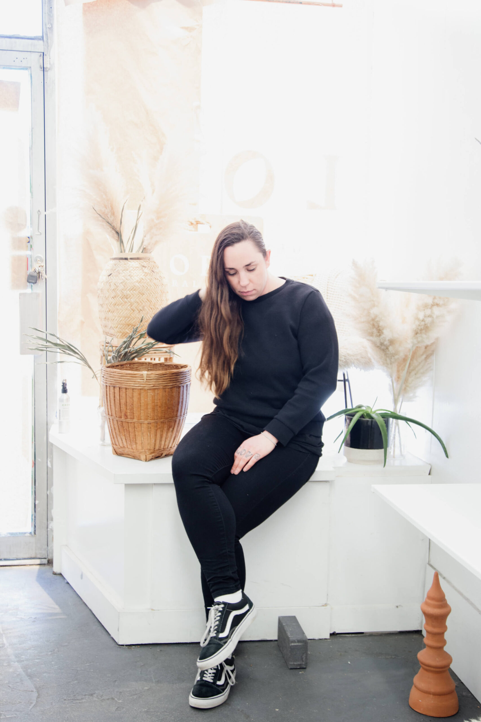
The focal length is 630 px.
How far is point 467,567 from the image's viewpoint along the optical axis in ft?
3.39

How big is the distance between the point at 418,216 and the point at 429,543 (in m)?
1.14

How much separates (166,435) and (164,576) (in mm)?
440

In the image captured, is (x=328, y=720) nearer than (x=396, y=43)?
Yes

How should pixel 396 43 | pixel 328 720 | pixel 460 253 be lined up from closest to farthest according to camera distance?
pixel 328 720 < pixel 460 253 < pixel 396 43

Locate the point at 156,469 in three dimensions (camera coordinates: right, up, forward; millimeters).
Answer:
(-261, -336, 1971)

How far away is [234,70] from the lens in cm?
258

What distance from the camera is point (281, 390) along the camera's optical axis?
1904mm

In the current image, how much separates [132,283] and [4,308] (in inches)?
27.3

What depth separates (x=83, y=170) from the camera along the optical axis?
2158 millimetres

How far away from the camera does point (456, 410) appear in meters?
2.01

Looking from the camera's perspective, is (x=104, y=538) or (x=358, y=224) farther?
(x=358, y=224)

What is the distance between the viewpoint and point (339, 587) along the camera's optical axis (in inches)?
81.8

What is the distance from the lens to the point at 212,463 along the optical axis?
1798 millimetres

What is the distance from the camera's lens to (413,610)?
2125mm

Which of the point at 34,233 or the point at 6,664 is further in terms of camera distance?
the point at 34,233

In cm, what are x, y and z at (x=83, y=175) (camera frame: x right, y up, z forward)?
(-54, 63, 217)

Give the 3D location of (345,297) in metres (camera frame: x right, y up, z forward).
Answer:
(0.37, 0.22, 2.21)

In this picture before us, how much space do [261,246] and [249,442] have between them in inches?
22.8

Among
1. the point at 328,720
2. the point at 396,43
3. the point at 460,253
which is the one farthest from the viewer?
the point at 396,43

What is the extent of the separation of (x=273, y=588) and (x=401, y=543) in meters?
0.45

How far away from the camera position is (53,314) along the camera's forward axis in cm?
257

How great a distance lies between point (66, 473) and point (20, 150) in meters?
1.29
